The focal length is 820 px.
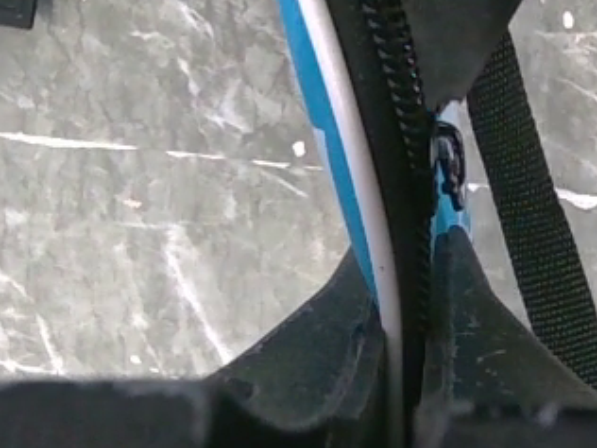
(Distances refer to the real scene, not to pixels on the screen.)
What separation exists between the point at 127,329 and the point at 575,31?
0.258 metres

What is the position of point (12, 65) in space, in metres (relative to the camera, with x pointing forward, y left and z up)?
(0.404, 0.130, 0.075)

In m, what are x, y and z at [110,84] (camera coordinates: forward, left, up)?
(0.400, 0.085, 0.066)

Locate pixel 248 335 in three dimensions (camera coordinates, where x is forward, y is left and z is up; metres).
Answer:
(0.412, 0.021, -0.053)

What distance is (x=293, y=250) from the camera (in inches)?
15.86

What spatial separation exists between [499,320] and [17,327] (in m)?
0.364

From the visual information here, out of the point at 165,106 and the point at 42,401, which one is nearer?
the point at 42,401

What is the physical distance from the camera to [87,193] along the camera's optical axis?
410 millimetres

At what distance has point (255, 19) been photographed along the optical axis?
0.387 metres

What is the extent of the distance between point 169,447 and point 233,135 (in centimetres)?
36.6

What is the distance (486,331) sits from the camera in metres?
0.093

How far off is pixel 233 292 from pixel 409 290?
31.2 centimetres

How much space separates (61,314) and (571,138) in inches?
10.15

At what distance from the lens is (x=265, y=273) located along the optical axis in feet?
1.332

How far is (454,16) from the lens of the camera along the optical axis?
106 mm

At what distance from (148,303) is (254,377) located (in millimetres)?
338

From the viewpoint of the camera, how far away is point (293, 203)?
1.310 ft

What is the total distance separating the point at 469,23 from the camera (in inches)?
4.25

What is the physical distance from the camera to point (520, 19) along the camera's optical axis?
1.221 feet
